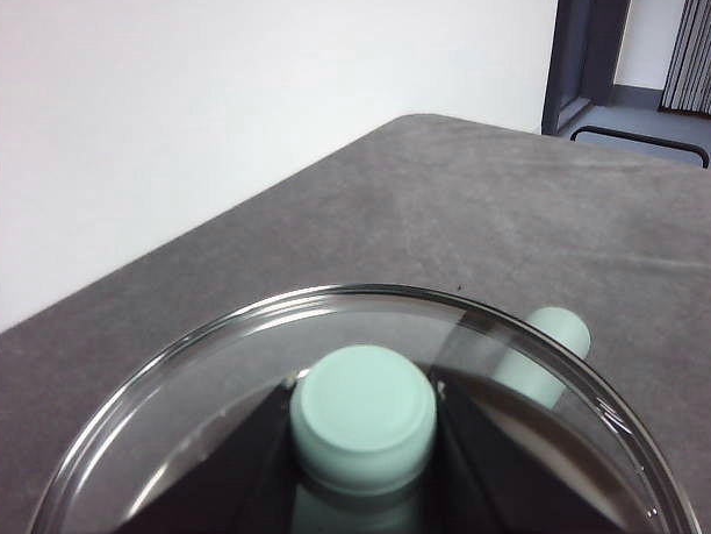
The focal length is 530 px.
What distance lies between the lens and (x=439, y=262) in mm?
503

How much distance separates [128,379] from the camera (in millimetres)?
153

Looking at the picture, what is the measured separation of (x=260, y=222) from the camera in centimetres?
57.8

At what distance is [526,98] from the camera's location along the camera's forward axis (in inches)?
47.79

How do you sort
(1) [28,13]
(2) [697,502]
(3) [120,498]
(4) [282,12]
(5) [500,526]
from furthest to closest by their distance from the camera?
(4) [282,12], (1) [28,13], (2) [697,502], (3) [120,498], (5) [500,526]

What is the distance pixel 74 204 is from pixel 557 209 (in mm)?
477

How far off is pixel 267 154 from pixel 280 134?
3.0 centimetres

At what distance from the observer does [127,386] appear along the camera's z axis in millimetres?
152

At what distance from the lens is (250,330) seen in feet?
0.552

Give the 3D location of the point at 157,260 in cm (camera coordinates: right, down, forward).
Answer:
(-19.5, -0.7, 52.6)

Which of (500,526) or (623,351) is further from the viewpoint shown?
(623,351)

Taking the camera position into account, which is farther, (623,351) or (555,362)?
(623,351)

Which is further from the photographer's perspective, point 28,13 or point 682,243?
point 682,243

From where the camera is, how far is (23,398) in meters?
0.389

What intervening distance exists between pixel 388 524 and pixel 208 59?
51.9 centimetres

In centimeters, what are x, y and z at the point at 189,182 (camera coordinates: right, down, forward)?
(-17.3, -8.9, 55.4)

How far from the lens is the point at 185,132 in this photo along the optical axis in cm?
53.1

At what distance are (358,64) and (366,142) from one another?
103mm

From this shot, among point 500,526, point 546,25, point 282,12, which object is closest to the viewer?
point 500,526

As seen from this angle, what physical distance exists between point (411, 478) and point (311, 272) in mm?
409

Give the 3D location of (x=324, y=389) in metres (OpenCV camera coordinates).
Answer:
(-0.006, 0.023, 0.100)

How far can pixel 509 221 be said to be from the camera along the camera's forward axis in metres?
0.557
